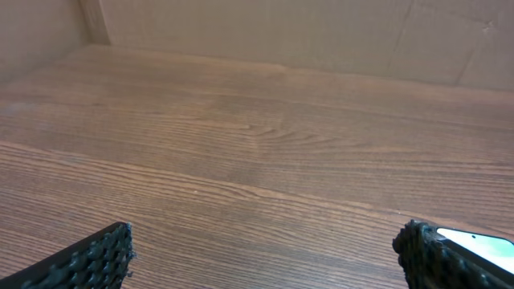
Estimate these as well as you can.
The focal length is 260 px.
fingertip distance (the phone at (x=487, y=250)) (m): 0.279
